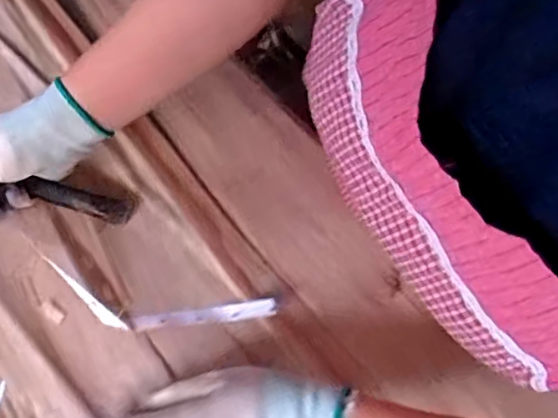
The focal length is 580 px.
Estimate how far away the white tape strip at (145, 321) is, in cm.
49.9
